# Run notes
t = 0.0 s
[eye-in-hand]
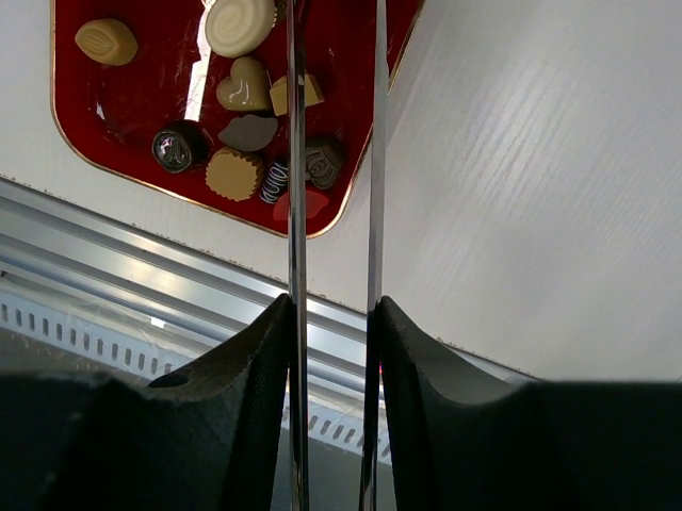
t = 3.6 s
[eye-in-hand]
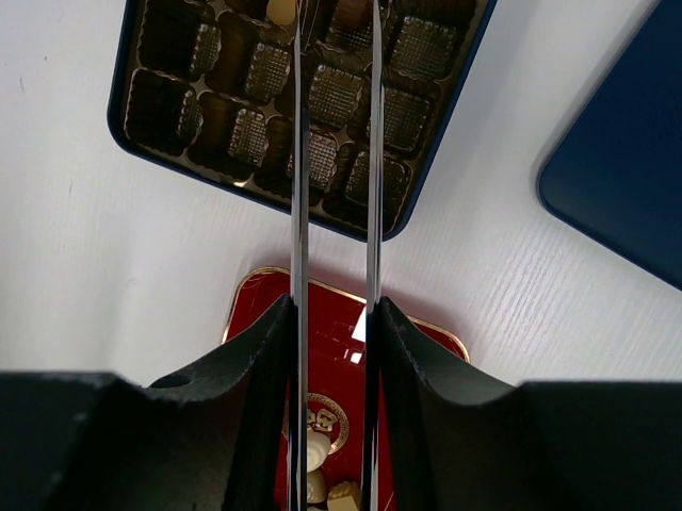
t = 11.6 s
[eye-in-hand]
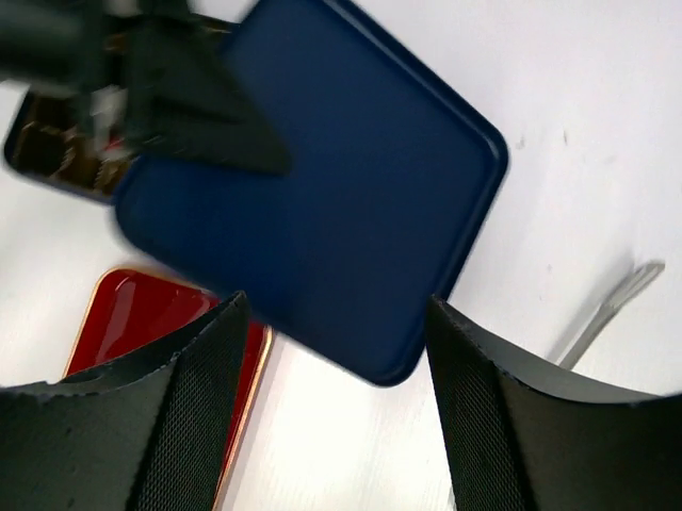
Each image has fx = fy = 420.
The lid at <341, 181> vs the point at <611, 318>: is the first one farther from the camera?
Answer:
Nope
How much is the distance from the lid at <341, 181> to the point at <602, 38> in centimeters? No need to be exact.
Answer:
Approx. 33cm
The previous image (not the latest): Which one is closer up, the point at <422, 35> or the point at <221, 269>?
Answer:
The point at <422, 35>
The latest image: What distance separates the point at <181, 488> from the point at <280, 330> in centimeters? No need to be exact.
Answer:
Approx. 14cm
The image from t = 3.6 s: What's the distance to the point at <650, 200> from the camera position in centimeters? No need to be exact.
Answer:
Approx. 25cm
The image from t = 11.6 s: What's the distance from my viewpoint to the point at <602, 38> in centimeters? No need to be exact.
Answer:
Approx. 40cm
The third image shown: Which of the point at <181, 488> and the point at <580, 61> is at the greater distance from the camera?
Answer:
The point at <580, 61>
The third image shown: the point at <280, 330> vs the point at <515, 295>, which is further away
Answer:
The point at <515, 295>
